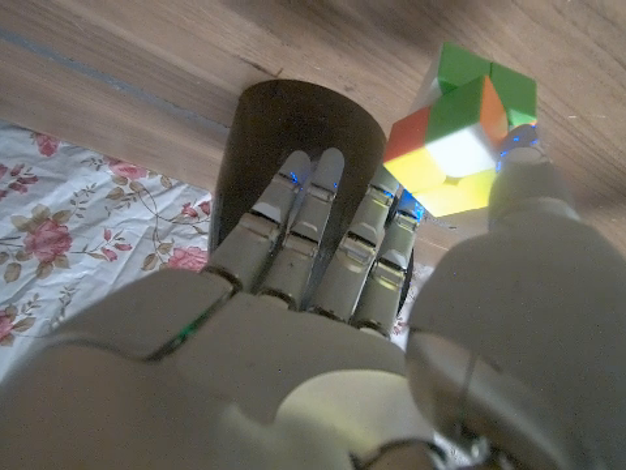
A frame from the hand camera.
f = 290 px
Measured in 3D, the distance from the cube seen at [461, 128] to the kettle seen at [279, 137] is 158mm.
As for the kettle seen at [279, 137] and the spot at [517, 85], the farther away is the kettle seen at [279, 137].
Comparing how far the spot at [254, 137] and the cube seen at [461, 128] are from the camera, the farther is the spot at [254, 137].
